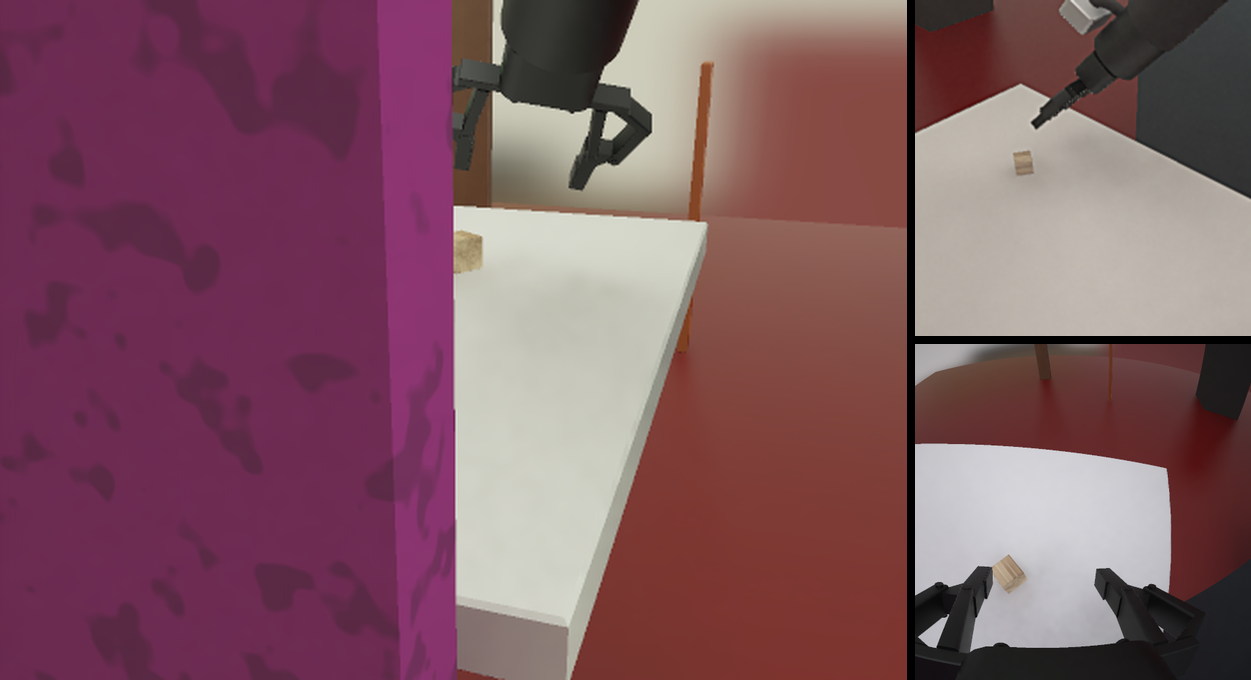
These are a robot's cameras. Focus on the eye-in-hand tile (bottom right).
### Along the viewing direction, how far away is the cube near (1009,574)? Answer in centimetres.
18.5

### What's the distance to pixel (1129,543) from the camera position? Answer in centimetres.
23.6

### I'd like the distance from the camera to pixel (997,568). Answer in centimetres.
18.7

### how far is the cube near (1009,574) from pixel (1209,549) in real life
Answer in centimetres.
143.3

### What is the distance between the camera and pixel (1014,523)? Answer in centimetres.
24.5

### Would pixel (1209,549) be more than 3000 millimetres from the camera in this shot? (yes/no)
No

